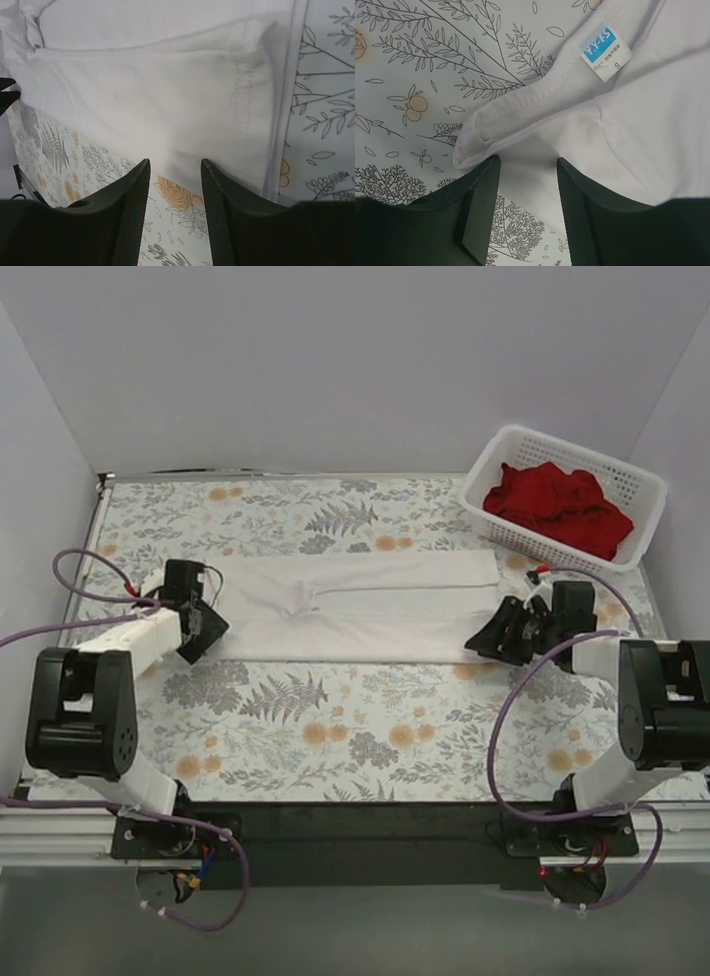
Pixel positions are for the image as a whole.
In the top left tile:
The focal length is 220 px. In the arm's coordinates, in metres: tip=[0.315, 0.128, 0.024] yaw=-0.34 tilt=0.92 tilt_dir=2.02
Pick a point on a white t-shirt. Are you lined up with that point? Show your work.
White t-shirt: pixel (155, 100)
Where the gripper would land if lowered straight down: (190, 157)
Error right in the picture ≈ -0.037 m
Error up in the picture ≈ 0.039 m
Picture right, in the arm's axes = (cos(yaw), sin(yaw)) = (cos(-0.34), sin(-0.34)) = (0.943, -0.333)
Picture up, in the arm's axes = (-sin(yaw), cos(yaw)) = (0.333, 0.943)
Move = error right × picture right + error up × picture up = -0.037 × (0.943, -0.333) + 0.039 × (0.333, 0.943) = (-0.022, 0.049) m
Goal = tip + move = (0.315, 0.128) + (-0.022, 0.049) = (0.293, 0.177) m
Distance to move = √((-0.022)² + 0.049²) = 0.054 m
Lined up (within 0.02 m)? 0.054 ≥ 0.02, so no
